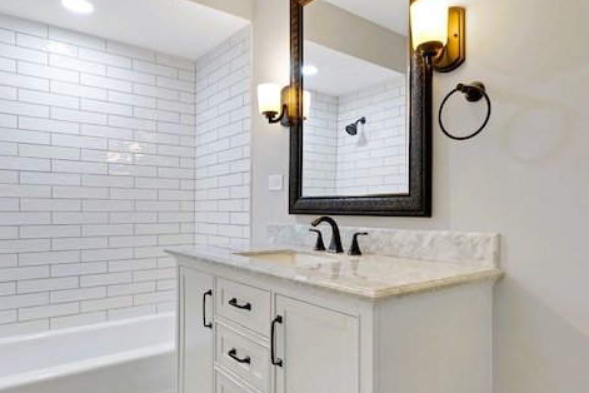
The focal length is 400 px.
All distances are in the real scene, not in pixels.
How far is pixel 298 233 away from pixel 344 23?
3.48 feet

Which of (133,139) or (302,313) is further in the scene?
(133,139)

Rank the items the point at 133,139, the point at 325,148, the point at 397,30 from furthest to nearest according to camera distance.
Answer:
the point at 133,139 → the point at 325,148 → the point at 397,30

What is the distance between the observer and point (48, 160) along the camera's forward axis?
2.63 metres

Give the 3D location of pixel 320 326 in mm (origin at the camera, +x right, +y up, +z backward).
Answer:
(74, -363, -1098)

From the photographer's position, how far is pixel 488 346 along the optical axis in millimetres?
1294

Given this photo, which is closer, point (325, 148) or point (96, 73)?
point (325, 148)

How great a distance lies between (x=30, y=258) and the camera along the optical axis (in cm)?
254

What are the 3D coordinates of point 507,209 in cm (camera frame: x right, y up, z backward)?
(70, -5, -132)

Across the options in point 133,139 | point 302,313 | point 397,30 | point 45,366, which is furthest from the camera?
point 133,139

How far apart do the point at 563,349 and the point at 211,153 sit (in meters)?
2.46

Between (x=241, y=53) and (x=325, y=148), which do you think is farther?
(x=241, y=53)

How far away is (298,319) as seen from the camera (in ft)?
3.85

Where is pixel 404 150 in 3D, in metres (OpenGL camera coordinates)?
(0.44, 0.18, -1.62)

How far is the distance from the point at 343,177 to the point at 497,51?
807 mm

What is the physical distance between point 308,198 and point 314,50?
2.50 ft

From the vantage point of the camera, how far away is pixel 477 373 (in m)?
1.25

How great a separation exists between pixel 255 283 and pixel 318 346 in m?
0.35

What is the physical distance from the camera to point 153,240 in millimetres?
3024

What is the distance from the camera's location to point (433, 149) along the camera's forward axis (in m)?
1.54

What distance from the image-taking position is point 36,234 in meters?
2.57

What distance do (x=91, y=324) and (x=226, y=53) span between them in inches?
82.4

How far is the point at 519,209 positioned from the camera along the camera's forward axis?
1286mm
